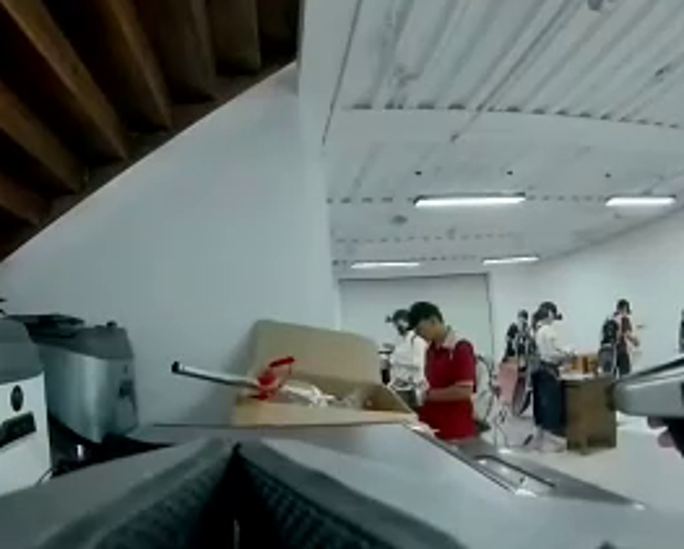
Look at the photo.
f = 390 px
[INFO] the point at (245,196) camera distance: 6 feet.
[INFO] the point at (6,401) range from camera: 2 feet.
[INFO] the point at (167,339) to the point at (342,178) straight line: 9 feet.
[INFO] 3D distance between the point at (76,178) and the point at (433,113): 8 feet.
[INFO] the point at (342,178) z-depth: 13 feet.
[INFO] depth at the point at (167,339): 6 feet.
[INFO] direct distance the point at (245,196)–the point at (6,401): 5 feet.
